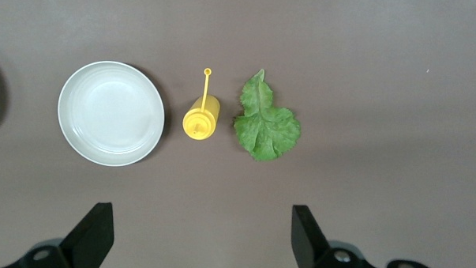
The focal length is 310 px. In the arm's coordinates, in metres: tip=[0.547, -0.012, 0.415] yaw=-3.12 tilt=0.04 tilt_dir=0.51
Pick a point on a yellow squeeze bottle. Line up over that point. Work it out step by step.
Yellow squeeze bottle: at (201, 118)
Going straight down, the gripper lands at: (224, 102)
Offset right in the image ≈ -0.029 m
Offset up in the image ≈ -0.001 m
Image right, in the arm's axes = (cos(yaw), sin(yaw)) = (cos(-3.12), sin(-3.12)) = (-1.000, -0.022)
Image up, in the arm's axes = (-sin(yaw), cos(yaw)) = (0.022, -1.000)
Move = offset right * image right + offset up * image up = -0.029 * (-1.000, -0.022) + (-0.001) * (0.022, -1.000) = (0.029, 0.002) m
Target = tip + move = (0.547, -0.012) + (0.029, 0.002) = (0.576, -0.010) m
Length of the move = sqrt(0.029^2 + 0.002^2) = 0.029 m
Lined up already (within 0.02 m)? 0.029 >= 0.02, so no
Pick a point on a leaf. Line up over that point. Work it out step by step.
Leaf: at (267, 130)
Going straight down, the gripper lands at: (224, 102)
Offset right in the image ≈ 0.081 m
Offset up in the image ≈ -0.053 m
Image right, in the arm's axes = (cos(yaw), sin(yaw)) = (cos(-3.12), sin(-3.12)) = (-1.000, -0.022)
Image up, in the arm's axes = (-sin(yaw), cos(yaw)) = (0.022, -1.000)
Move = offset right * image right + offset up * image up = 0.081 * (-1.000, -0.022) + (-0.053) * (0.022, -1.000) = (-0.082, 0.051) m
Target = tip + move = (0.547, -0.012) + (-0.082, 0.051) = (0.465, 0.039) m
Length of the move = sqrt((-0.082)^2 + 0.051^2) = 0.097 m
Lined up already (within 0.02 m)? 0.097 >= 0.02, so no
